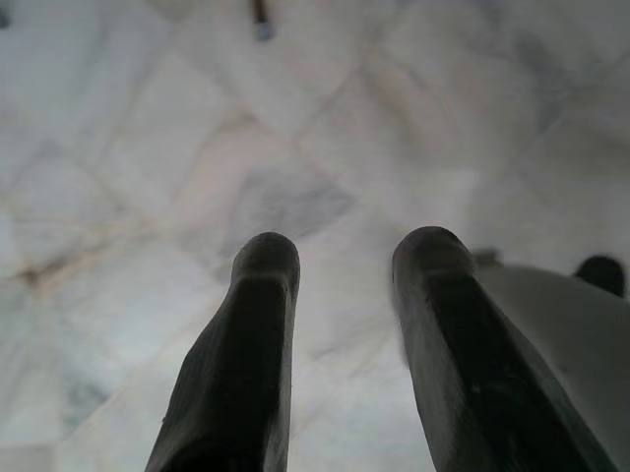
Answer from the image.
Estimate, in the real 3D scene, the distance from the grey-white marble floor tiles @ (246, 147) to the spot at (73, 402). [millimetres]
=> about 521 mm
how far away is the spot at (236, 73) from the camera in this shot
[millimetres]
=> about 611 mm
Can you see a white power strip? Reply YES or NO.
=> NO
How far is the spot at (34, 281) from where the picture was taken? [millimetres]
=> about 671 mm
